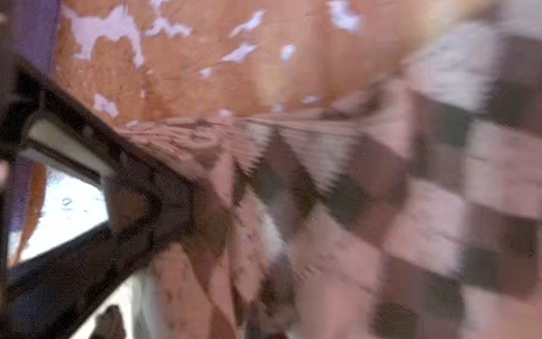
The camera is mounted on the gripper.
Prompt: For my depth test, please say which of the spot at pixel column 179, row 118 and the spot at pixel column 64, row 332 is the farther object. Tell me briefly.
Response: Probably the spot at pixel column 179, row 118.

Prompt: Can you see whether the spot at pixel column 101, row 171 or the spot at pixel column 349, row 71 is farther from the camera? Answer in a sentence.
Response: The spot at pixel column 349, row 71 is the farther one.

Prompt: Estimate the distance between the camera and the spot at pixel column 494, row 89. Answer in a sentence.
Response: The spot at pixel column 494, row 89 sits about 132 millimetres away.

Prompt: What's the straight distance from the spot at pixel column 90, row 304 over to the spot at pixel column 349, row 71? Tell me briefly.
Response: 100 millimetres or so.

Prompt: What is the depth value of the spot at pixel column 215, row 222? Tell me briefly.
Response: Maybe 127 millimetres.

